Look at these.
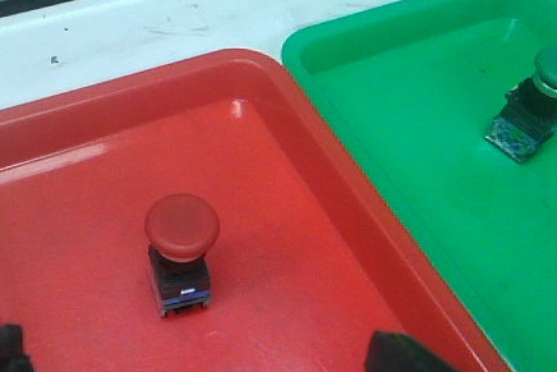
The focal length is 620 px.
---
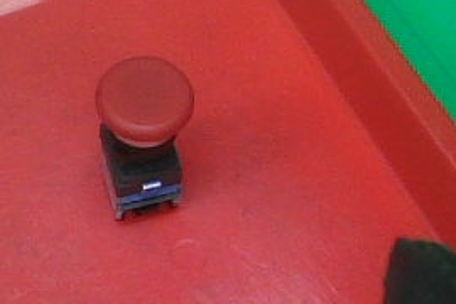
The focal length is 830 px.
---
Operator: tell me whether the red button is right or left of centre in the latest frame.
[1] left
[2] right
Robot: [1]
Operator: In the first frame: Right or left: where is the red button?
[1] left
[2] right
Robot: [1]
